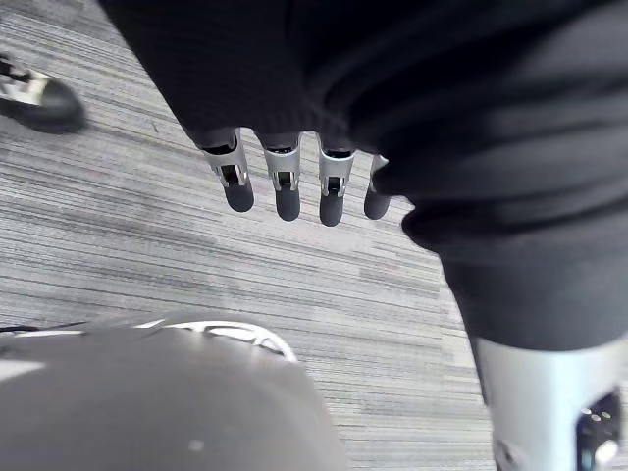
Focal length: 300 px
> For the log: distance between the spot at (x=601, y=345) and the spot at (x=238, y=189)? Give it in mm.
154
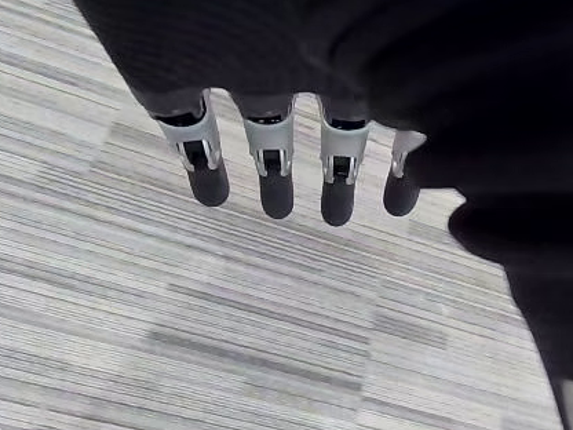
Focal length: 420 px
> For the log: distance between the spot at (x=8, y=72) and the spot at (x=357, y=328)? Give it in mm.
608
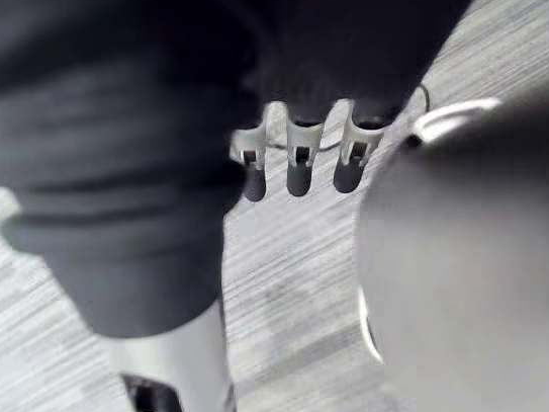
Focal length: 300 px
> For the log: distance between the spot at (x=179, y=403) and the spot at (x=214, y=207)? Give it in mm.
50
